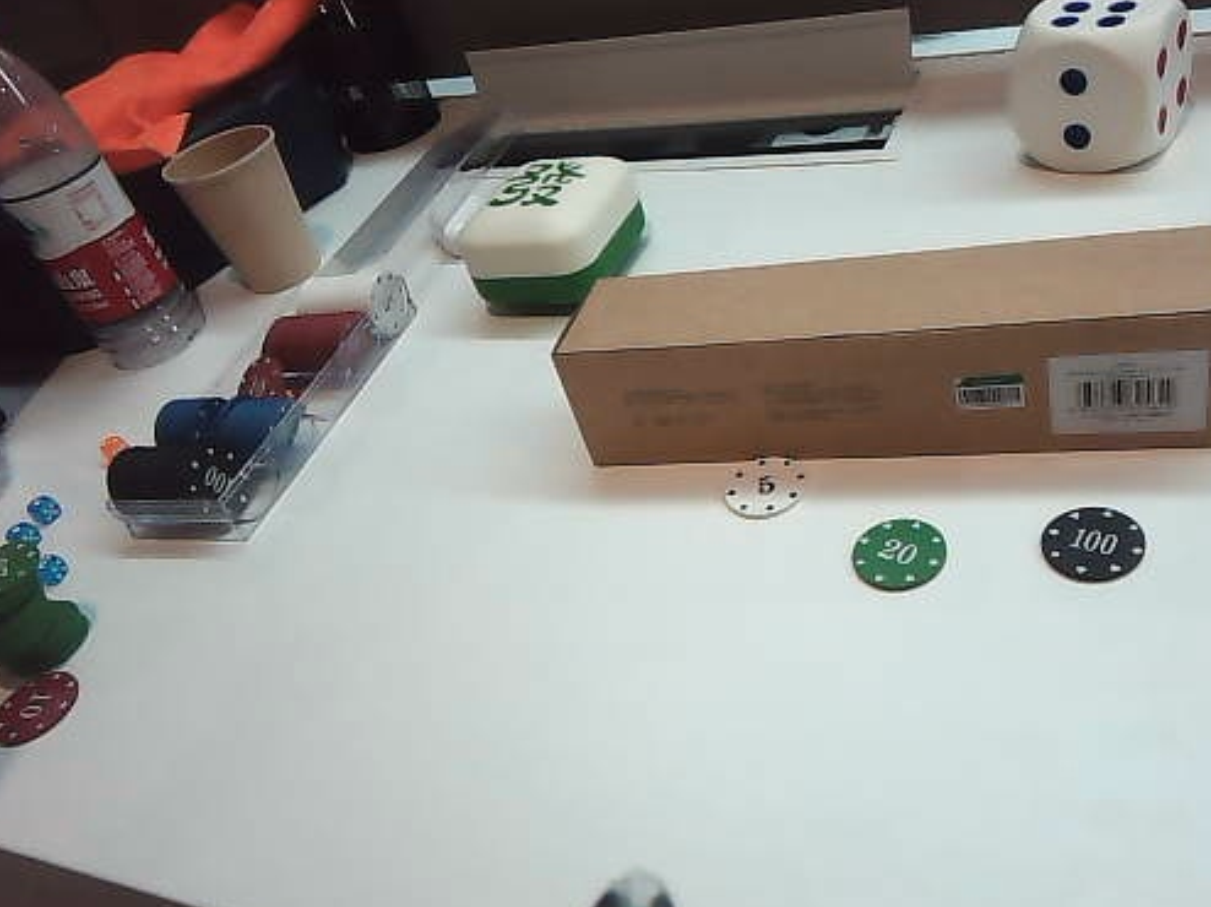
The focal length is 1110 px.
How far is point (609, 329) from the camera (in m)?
0.51
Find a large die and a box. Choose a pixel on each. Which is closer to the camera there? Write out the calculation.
Large die: pixel (1104, 55), depth ≈ 60.3 cm
Box: pixel (1077, 341), depth ≈ 44.6 cm
Comparison: 44.6 < 60.3
Answer: box
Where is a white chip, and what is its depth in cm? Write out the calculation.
Pixel: (766, 484)
Opposite edges: (726, 489), (802, 489)
Span in the image = 802 - 726 = 76 px
True span ≈ 3.6 cm
Distance = focal length · true span / span in the image = 1110 · 3.6 / 76 = 52.6 cm
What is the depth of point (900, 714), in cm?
39.9
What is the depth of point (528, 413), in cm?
59.8
